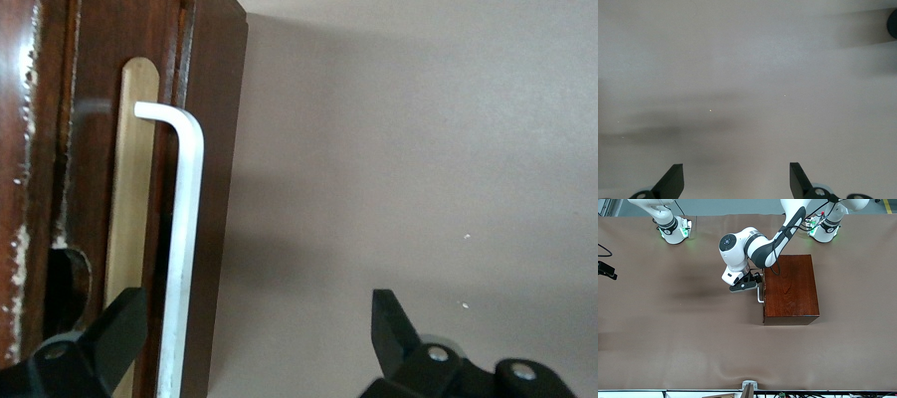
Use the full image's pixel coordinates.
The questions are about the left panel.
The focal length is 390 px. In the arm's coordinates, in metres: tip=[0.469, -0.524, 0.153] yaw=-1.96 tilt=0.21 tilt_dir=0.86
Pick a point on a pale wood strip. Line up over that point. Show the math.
Pale wood strip: at (132, 208)
Where the gripper would land: (308, 232)
Offset right in the image ≈ -0.064 m
Offset up in the image ≈ 0.042 m
Image right, in the arm's axes = (cos(yaw), sin(yaw)) = (cos(-1.96), sin(-1.96)) = (-0.379, -0.925)
Image up, in the arm's axes = (-sin(yaw), cos(yaw)) = (0.925, -0.379)
Move = offset right * image right + offset up * image up = -0.064 * (-0.379, -0.925) + 0.042 * (0.925, -0.379) = (0.063, 0.043) m
Target = tip + move = (0.469, -0.524) + (0.063, 0.043) = (0.532, -0.481) m
Length of the move = sqrt(0.063^2 + 0.043^2) = 0.076 m
Lined up before the move (within 0.02 m)? 0.076 >= 0.02, so no
